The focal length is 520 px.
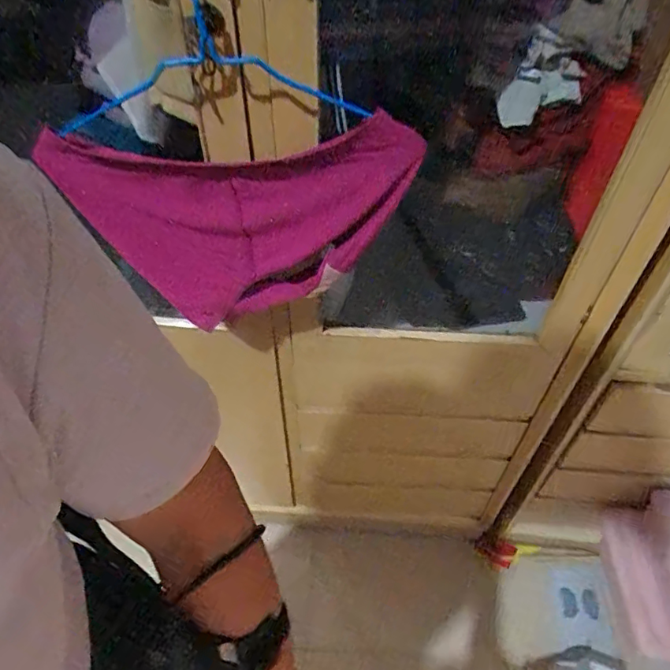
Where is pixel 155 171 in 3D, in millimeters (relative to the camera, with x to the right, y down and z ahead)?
(-190, -173, 555)

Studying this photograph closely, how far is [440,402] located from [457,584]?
26.44 inches

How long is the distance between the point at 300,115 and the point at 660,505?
1.03 metres

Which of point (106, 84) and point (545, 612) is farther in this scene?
point (545, 612)

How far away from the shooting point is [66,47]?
25.91 inches

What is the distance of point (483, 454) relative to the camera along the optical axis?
1012mm

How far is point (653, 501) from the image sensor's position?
1061 mm

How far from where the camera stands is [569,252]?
0.75 metres

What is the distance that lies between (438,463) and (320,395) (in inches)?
12.41

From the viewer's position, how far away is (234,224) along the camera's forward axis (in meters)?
0.60

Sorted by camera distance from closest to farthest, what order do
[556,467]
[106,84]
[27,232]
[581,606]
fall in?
[27,232]
[106,84]
[556,467]
[581,606]

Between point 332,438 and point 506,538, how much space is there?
1.835 feet

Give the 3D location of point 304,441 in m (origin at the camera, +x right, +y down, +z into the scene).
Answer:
(-0.058, 0.205, 1.004)

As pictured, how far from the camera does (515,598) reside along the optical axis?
1.29m

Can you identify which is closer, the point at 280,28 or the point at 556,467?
the point at 280,28

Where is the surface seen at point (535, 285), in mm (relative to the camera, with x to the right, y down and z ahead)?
(325, -80, 848)

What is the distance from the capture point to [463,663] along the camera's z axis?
121.2cm

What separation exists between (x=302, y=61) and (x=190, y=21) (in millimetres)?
103

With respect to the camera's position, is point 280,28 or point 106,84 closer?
point 280,28

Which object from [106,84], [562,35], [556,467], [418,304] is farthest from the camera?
[556,467]

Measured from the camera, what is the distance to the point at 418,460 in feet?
3.42

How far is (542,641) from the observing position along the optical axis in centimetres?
124.0

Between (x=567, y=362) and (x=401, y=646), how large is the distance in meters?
0.82
